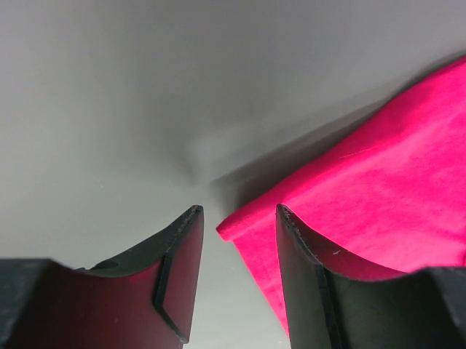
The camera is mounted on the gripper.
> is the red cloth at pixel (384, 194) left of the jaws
no
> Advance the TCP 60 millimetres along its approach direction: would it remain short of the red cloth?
no
